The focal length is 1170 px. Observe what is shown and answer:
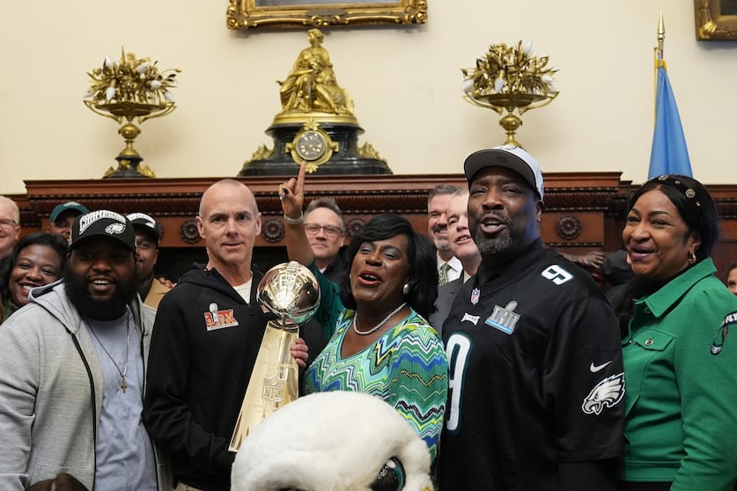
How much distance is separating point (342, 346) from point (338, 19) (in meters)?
4.48

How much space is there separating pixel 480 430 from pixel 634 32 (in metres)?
4.89

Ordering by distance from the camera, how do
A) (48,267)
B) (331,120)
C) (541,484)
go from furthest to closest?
(331,120), (48,267), (541,484)

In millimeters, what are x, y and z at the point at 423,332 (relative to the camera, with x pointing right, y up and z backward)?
(135, -213, -2869)

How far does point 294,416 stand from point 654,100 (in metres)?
5.59

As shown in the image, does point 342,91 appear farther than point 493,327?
Yes

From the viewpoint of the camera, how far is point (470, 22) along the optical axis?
7334 mm

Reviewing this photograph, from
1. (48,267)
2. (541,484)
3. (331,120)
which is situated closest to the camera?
(541,484)

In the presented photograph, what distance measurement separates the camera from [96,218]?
11.5 ft

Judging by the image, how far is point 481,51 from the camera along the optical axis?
24.0 ft

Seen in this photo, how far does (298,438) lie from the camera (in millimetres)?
2019

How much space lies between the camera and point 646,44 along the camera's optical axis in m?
7.27

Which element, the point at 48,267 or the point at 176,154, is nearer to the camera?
the point at 48,267

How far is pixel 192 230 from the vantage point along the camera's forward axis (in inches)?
258

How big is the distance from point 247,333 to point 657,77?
166 inches

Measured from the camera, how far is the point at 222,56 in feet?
24.4

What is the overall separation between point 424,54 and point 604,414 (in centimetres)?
479

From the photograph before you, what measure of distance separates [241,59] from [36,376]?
4.44 meters

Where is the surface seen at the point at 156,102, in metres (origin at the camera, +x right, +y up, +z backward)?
(-1.31, 0.88, -7.16)

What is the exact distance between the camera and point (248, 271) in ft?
12.5

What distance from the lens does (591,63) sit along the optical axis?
7269mm

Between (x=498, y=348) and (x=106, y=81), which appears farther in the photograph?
(x=106, y=81)

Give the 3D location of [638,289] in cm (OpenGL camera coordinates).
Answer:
(72, -12, -314)
